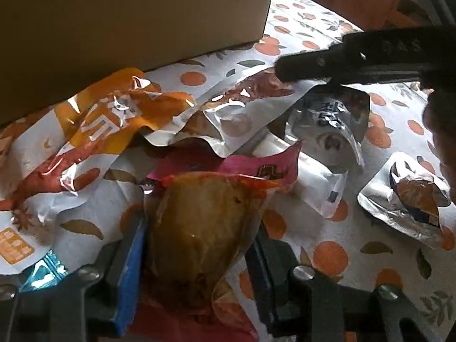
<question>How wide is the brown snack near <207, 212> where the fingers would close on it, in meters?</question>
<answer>0.033 m</answer>
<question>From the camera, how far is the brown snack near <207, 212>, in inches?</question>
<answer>4.0 in</answer>
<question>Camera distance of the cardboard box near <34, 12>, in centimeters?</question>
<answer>14.0 cm</answer>
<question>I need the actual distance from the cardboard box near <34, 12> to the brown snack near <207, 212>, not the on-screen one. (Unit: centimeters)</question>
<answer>14.9 cm</answer>
